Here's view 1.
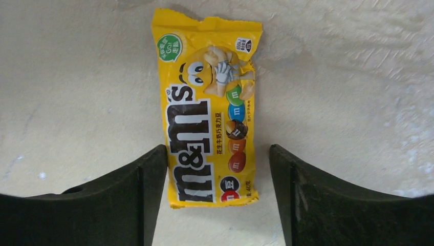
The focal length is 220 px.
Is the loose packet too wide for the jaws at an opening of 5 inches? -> Nope
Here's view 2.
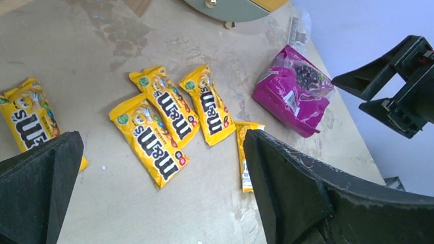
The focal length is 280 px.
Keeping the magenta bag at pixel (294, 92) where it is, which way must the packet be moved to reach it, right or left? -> right
